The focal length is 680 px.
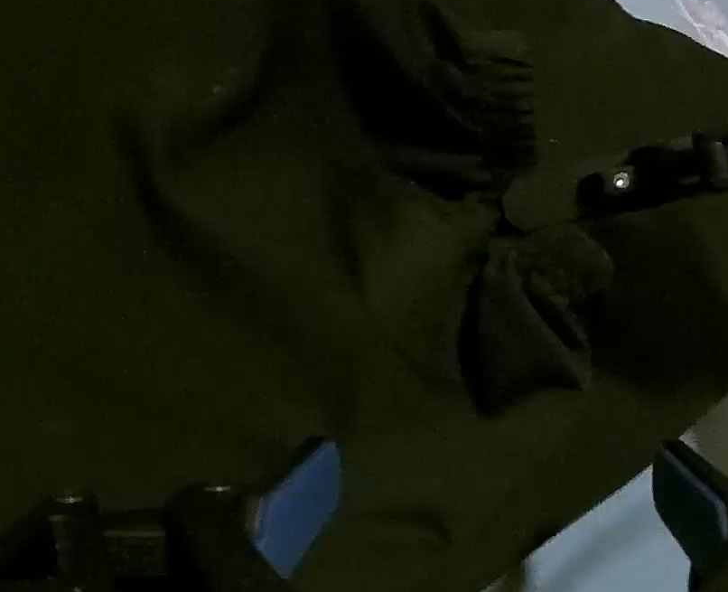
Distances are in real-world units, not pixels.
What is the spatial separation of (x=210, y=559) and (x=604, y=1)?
423 millimetres

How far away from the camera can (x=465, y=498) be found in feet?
0.593

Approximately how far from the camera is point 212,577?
7.3 centimetres

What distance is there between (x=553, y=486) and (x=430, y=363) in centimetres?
5.7

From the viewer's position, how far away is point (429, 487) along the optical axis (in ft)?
0.581

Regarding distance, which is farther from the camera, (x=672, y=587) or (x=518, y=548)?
(x=672, y=587)

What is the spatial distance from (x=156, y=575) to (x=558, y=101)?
281 millimetres

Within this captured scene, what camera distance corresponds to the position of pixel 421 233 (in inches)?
8.25

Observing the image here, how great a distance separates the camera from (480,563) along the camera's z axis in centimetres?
17.3

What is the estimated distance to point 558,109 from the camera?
299 millimetres

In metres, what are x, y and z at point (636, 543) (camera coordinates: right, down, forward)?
(0.094, 0.090, 0.213)

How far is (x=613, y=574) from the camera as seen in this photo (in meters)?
0.201

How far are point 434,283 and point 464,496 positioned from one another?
0.065 metres

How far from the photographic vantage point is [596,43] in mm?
361

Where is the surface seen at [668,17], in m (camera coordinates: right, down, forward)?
(0.267, -0.255, 0.524)

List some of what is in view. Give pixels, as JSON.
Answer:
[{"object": "dark green garment", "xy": [99, 180]}]
